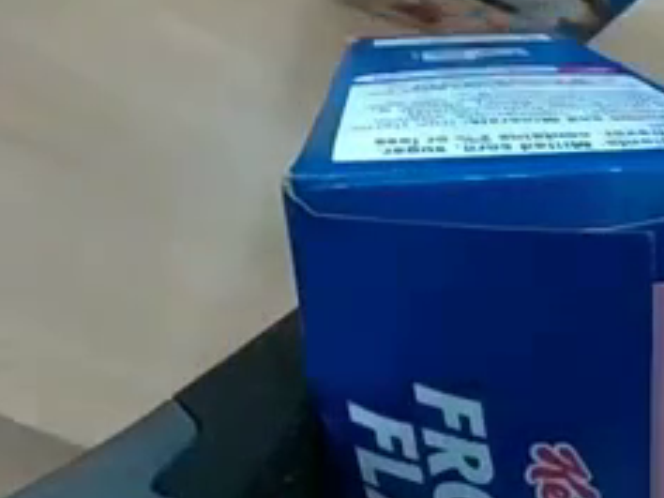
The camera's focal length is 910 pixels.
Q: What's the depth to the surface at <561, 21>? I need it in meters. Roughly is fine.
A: around 0.24 meters
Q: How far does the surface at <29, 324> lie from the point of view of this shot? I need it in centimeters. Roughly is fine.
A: around 24 centimeters
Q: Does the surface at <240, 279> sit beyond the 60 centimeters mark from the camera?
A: no
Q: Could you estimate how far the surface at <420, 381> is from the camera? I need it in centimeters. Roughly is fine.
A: around 8 centimeters
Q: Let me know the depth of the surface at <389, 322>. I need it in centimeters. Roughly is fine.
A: around 8 centimeters
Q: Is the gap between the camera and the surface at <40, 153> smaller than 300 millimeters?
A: yes
